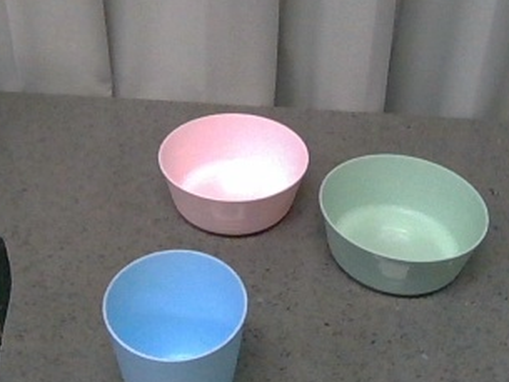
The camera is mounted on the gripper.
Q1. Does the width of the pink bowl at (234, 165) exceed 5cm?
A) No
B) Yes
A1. B) Yes

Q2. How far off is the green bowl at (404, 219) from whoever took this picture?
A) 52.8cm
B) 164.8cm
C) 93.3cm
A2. A) 52.8cm

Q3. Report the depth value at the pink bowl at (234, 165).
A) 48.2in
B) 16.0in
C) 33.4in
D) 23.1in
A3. D) 23.1in

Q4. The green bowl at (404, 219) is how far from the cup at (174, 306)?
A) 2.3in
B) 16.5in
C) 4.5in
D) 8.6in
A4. D) 8.6in

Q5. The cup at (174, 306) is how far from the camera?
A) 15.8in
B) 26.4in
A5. A) 15.8in

